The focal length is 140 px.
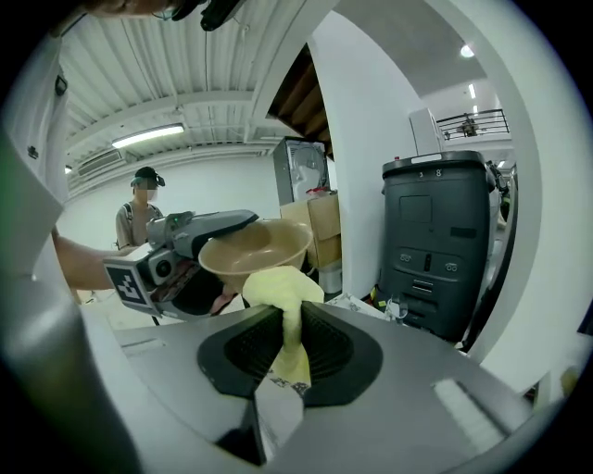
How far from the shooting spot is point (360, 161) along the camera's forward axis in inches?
31.42

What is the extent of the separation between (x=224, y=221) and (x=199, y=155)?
3537 millimetres

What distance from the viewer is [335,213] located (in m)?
0.890

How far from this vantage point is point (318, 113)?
1.705 meters

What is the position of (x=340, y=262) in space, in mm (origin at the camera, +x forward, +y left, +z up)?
(1268, -430, -264)

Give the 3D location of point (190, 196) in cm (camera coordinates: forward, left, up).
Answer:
(260.4, 229.8, 83.3)

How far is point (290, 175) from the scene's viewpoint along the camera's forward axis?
153.4cm

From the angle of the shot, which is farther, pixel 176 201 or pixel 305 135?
pixel 176 201

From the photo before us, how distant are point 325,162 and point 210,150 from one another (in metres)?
2.525

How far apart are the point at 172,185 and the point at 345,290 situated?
145.75 inches

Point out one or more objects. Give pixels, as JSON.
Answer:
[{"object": "cap", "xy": [145, 174]}, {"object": "pale yellow cloth", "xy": [281, 293]}, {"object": "dark grey lidded bin", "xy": [435, 243]}]

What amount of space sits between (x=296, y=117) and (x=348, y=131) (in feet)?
5.484

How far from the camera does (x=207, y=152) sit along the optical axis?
8.092 feet

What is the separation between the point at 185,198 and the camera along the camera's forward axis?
256.4 cm

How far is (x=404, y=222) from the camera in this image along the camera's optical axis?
0.591 meters

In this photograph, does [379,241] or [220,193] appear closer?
[379,241]

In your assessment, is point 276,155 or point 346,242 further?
point 276,155

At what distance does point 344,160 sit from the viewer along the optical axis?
0.745 metres
